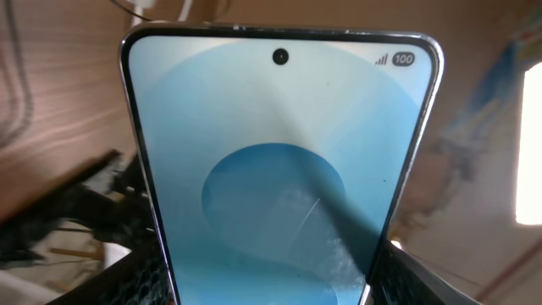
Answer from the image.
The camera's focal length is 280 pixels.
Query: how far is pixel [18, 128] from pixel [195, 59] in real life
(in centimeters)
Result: 43.1 cm
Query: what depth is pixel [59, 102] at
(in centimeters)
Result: 40.0 cm
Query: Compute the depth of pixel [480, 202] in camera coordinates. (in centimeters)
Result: 214.5 cm
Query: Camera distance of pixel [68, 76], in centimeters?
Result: 39.5 cm
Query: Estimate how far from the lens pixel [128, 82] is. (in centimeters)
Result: 6.2 cm
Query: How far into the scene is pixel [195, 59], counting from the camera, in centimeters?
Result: 5.8 cm
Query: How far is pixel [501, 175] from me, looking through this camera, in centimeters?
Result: 198.2 cm
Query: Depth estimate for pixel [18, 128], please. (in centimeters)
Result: 35.4 cm
